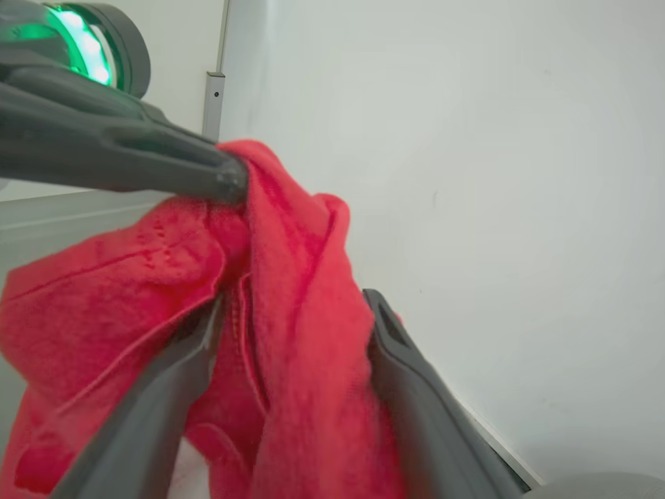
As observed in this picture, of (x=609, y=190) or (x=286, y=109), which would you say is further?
(x=286, y=109)

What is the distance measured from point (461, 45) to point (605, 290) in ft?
1.25

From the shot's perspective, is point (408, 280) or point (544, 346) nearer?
point (544, 346)

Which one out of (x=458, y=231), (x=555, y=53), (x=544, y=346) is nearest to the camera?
(x=555, y=53)

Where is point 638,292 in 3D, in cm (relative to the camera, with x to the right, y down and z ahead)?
(39.9, 5.7, 46.2)

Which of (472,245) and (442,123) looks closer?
(442,123)

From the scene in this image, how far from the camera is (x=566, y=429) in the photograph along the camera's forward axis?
544 mm

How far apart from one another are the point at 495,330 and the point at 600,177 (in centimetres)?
28.2

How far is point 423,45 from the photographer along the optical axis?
0.48 m

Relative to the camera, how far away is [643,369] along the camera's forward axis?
463 millimetres

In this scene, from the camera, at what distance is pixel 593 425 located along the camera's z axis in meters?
0.51

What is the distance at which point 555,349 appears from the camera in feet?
1.79

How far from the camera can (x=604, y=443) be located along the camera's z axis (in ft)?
1.66

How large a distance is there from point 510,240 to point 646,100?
23.4 centimetres

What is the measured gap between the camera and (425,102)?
1.623 ft

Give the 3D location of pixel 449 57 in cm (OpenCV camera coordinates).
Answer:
(15.0, -24.7, 46.6)

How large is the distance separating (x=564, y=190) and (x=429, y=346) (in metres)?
0.38

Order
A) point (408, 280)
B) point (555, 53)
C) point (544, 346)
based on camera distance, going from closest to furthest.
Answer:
point (555, 53) < point (544, 346) < point (408, 280)

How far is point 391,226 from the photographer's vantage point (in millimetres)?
581

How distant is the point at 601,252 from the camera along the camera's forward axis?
487 millimetres

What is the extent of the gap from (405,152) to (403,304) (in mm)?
356

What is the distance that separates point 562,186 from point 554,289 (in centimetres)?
15.3

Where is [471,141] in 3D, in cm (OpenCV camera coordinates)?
(19.2, -15.0, 50.3)
